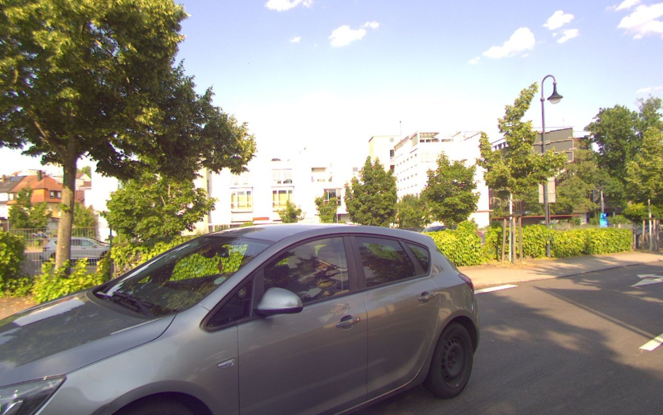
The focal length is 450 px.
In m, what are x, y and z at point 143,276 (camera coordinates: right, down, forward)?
(-1.56, 0.55, 3.58)

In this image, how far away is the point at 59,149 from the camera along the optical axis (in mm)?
7750

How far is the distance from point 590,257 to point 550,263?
3.81m

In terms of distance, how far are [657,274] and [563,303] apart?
22.4 ft

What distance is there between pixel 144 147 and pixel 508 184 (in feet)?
36.4

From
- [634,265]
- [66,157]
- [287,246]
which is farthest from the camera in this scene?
[634,265]

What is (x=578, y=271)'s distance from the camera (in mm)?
13458

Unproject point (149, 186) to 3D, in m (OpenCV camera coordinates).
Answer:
(-7.43, -0.83, 17.62)

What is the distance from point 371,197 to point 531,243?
54.7 feet

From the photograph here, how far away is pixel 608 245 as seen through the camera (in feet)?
69.1

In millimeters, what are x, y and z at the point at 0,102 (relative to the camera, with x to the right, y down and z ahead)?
(-4835, -1473, 6175)

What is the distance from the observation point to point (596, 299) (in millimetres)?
8859

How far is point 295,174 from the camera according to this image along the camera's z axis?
72109mm

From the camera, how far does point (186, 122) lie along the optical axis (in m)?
9.02

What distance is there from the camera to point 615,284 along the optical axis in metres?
11.0

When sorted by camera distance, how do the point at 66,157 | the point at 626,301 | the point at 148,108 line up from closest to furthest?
the point at 148,108 → the point at 66,157 → the point at 626,301

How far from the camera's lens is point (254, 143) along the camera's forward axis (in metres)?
9.82

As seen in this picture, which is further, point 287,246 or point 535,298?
point 535,298

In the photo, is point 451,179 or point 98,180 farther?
point 98,180

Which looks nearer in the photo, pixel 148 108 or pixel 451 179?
pixel 148 108

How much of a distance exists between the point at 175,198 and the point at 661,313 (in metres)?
15.8

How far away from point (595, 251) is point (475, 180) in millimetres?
8338

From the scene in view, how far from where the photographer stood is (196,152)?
9820mm
